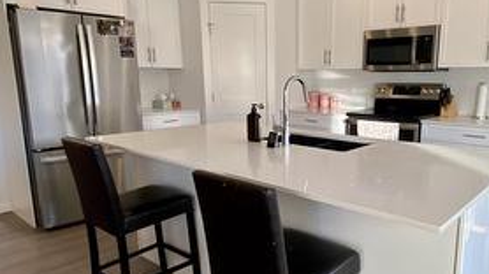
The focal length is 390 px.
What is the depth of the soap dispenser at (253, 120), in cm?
233.2
